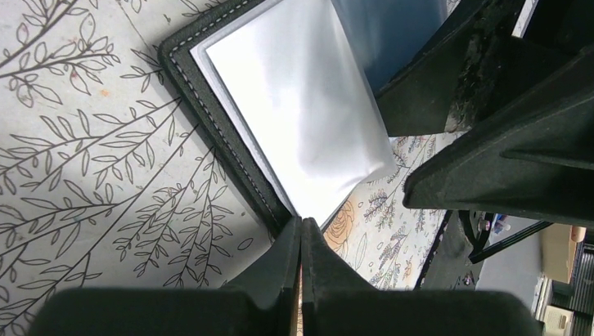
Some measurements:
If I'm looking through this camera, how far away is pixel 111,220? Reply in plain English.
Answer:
From the lens, pixel 111,220 is about 0.100 m away.
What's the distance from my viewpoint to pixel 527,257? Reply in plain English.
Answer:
Measured from the camera, pixel 527,257 is 0.560 m away.
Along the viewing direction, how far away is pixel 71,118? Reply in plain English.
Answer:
Pixel 71,118 lies at roughly 0.091 m from the camera.
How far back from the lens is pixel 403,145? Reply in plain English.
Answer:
Seen from the camera, pixel 403,145 lies at a depth of 0.220 m.
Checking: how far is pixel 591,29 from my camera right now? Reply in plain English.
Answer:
The picture puts pixel 591,29 at a depth of 0.136 m.
